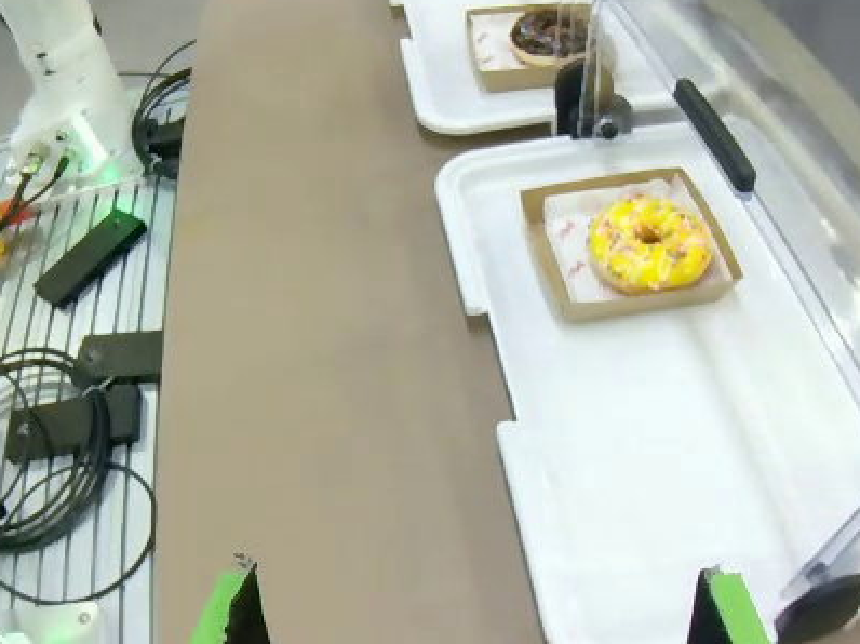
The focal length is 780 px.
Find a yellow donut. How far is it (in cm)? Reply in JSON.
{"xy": [647, 243], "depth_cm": 58.8}
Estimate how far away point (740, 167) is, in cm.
37.3
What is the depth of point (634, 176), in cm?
62.2
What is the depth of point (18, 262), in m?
0.92
